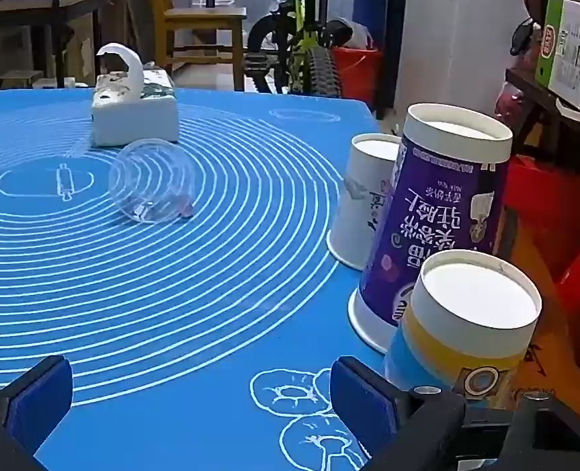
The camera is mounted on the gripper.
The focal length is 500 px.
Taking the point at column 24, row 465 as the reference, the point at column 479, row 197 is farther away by 16 cm.
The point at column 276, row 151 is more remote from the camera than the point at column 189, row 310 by 23 cm.
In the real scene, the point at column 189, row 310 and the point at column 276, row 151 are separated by 27 cm, point to point.
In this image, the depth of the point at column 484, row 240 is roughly 24 cm.
